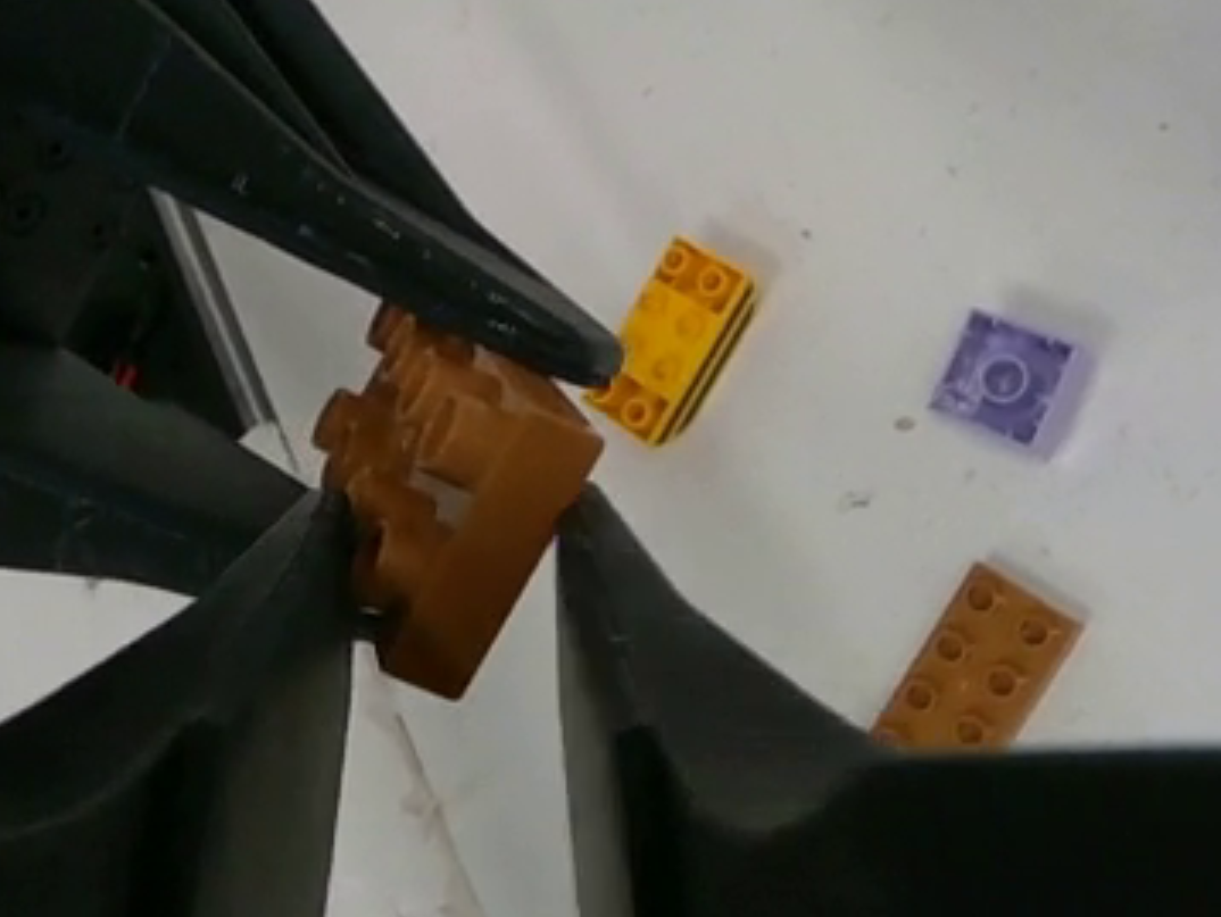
If the image is rotated 180 degrees, which side of the brown lego at x=465, y=458 does the yellow-orange lego at x=683, y=328 end up on: right or left?
=> left
Starting at the yellow-orange lego at x=683, y=328 and applying the offset to the brown lego at x=465, y=458 twice, on which side of the brown lego at x=465, y=458 do you land, left or right?
=> left
